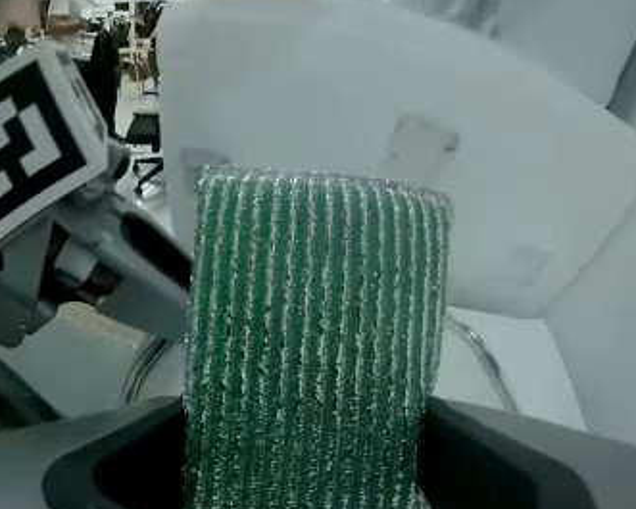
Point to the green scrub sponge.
x=314, y=350

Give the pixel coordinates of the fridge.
I can't see the fridge here.

